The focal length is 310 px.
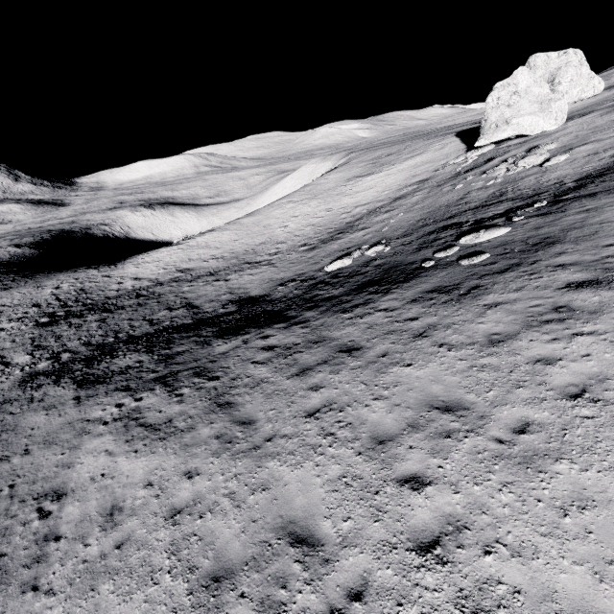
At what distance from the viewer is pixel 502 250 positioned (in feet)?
41.0

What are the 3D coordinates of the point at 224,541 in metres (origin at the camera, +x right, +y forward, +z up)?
(-1.76, 6.50, -4.97)

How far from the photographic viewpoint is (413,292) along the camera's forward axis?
40.7 feet

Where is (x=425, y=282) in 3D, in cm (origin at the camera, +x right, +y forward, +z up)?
(493, 1278, 102)

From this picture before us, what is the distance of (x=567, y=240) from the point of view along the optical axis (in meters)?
11.1

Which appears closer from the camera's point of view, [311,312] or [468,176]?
[311,312]

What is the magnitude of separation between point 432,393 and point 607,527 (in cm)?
355

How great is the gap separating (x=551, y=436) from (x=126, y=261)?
5390cm

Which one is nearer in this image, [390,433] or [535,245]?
[390,433]

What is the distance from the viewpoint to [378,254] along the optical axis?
1955cm

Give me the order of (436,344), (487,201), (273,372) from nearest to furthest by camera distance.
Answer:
(436,344)
(273,372)
(487,201)

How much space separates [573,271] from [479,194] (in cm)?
1441

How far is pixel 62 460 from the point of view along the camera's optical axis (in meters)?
11.3

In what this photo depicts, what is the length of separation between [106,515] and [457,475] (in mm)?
8989

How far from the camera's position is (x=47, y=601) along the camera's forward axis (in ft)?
22.4

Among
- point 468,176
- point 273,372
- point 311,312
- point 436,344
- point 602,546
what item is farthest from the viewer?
point 468,176

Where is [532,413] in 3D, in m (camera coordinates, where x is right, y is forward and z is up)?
(4.57, 6.21, -2.15)

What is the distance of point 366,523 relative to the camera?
5754 mm

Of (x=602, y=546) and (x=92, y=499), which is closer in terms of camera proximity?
(x=602, y=546)

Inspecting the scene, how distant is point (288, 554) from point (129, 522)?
4.67m

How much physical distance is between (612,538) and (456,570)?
87.0 inches

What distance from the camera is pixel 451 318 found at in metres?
9.77

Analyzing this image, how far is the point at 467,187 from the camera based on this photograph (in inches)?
947
